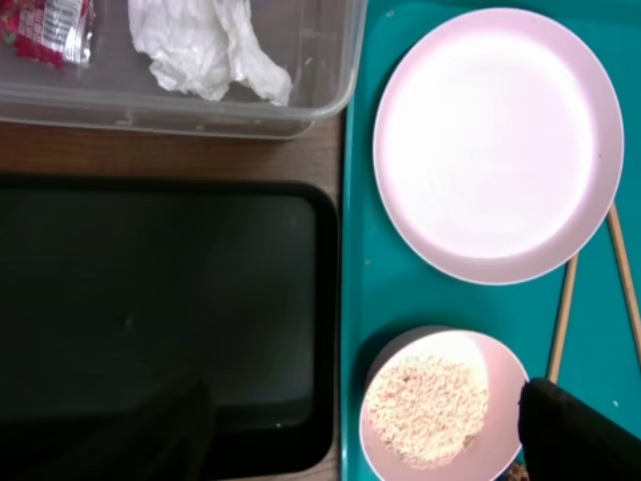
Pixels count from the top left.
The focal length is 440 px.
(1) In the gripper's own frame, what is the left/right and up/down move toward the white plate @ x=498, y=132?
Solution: Adjust 3.7 inches to the right and 0.2 inches up.
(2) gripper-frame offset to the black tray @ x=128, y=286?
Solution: In the end effector's own frame, reaching the black tray @ x=128, y=286 takes a move of 6.1 inches to the left, 3.0 inches down and 6.6 inches forward.
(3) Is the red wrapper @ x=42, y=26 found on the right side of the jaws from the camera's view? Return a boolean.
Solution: false
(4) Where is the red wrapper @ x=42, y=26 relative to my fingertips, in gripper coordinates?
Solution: In the end effector's own frame, reaching the red wrapper @ x=42, y=26 takes a move of 7.1 inches to the left, 2.9 inches up and 7.6 inches forward.
